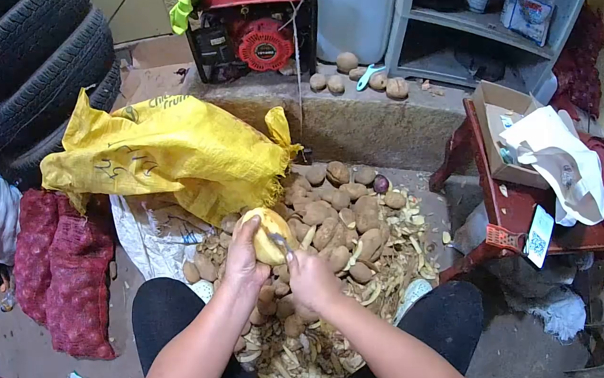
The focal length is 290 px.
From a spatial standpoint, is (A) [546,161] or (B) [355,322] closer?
(B) [355,322]

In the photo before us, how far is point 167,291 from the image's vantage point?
44.6 cm

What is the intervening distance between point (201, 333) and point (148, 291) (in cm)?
15.0

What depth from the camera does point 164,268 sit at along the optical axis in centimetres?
80.1

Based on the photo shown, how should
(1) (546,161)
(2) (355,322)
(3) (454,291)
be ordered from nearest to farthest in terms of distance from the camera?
(2) (355,322) < (3) (454,291) < (1) (546,161)

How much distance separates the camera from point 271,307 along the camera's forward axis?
0.741 meters

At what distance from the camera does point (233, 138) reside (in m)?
0.679

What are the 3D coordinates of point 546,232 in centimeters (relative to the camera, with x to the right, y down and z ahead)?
(57.7, 9.9, 49.7)

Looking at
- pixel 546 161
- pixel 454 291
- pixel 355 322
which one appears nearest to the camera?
pixel 355 322

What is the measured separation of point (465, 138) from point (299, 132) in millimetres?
525

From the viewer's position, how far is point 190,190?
0.814 metres

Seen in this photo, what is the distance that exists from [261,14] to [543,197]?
873 millimetres

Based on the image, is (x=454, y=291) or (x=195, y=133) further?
(x=195, y=133)

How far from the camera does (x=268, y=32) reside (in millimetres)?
719

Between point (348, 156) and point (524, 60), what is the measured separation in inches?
33.14

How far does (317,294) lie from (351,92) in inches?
24.79

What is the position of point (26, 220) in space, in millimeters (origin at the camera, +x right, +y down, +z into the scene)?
(-1105, 125, 775)

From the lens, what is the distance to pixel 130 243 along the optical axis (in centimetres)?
73.6

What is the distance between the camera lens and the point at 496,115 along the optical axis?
65.2 centimetres

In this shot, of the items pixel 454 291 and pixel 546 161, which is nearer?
pixel 454 291

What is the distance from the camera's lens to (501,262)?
78.1cm

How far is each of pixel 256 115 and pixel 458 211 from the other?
80.1 cm

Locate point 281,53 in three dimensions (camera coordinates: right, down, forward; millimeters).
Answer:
(-56, -393, 779)
